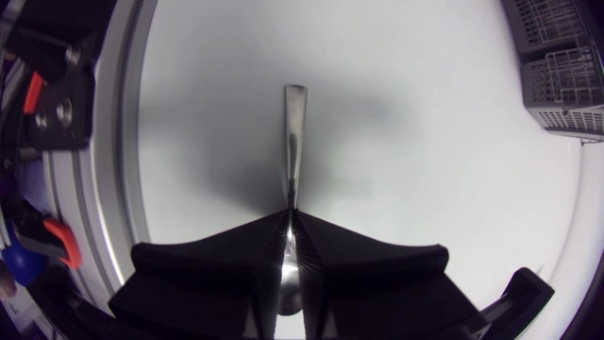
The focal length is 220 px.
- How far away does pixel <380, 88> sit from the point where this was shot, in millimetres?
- 109 mm
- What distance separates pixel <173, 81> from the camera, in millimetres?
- 105 mm
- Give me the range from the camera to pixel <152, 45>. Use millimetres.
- 102 mm
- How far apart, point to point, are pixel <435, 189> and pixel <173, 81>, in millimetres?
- 175 mm
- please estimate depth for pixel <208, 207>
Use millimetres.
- 114 mm
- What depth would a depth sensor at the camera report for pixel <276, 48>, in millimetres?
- 105 mm
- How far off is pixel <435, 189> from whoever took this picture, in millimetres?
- 117 mm
